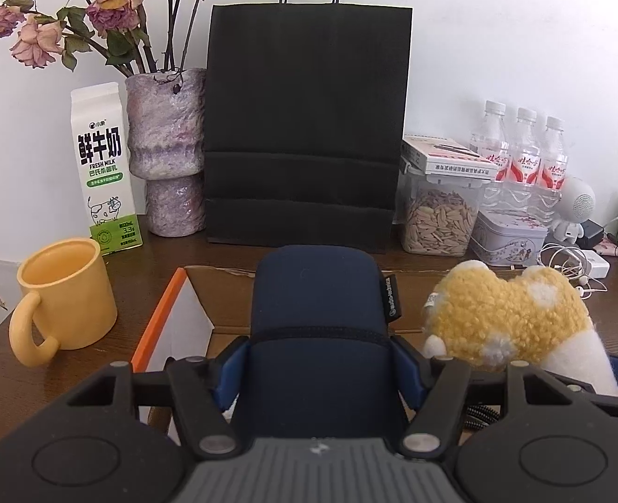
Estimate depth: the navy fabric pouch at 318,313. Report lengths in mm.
About 137 mm.

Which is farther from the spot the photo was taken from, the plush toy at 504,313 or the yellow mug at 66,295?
That's the yellow mug.

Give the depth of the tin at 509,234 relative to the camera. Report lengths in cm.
That's 42.6 cm.

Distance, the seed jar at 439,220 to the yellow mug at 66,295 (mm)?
About 438 mm, straight-line.

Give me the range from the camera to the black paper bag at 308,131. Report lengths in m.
Roughly 0.412 m.

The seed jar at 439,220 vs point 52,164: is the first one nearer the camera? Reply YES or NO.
YES

